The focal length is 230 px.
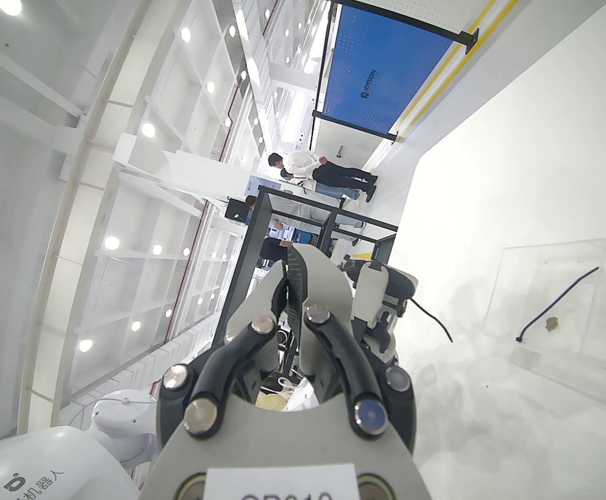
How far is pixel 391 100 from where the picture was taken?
2847mm

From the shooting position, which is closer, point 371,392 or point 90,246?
point 371,392

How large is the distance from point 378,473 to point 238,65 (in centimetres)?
753.5

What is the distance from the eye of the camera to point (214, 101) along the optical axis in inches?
225.21

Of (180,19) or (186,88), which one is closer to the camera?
(180,19)

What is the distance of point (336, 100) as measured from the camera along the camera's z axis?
3.078 metres

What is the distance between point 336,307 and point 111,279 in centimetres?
593.9

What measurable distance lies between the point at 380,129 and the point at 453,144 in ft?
11.016

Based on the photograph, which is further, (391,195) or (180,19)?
(180,19)

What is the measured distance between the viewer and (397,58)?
2282mm

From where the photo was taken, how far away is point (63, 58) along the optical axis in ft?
10.729

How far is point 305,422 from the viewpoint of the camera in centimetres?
6.2

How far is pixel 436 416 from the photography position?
31.9cm

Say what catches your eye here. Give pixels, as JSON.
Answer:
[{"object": "clear tray", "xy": [568, 264]}, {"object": "small brown scrap", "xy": [551, 323]}]

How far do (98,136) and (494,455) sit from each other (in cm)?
572.9

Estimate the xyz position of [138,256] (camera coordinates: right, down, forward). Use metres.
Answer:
(-3.635, 0.515, 4.998)

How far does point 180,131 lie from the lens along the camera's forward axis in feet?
16.872

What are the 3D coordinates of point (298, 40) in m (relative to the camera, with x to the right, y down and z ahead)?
(-0.057, -5.905, 6.754)
